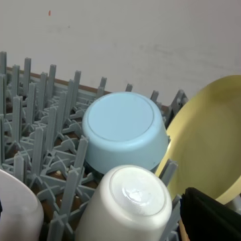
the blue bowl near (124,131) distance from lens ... 25 cm.
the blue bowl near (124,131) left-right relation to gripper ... Right.
